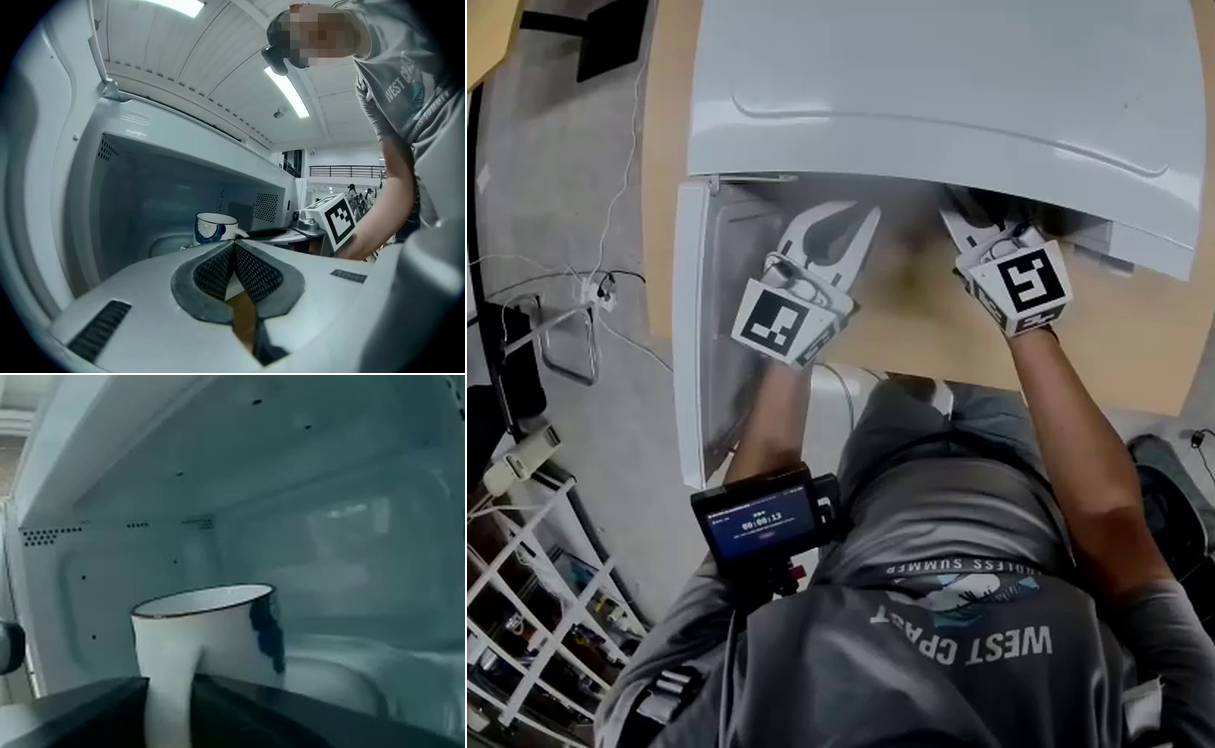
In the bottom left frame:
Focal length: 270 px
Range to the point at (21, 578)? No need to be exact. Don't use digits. twenty centimetres
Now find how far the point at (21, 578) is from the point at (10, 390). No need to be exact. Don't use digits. three hundred twenty-two centimetres
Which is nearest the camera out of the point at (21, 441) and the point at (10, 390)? the point at (10, 390)
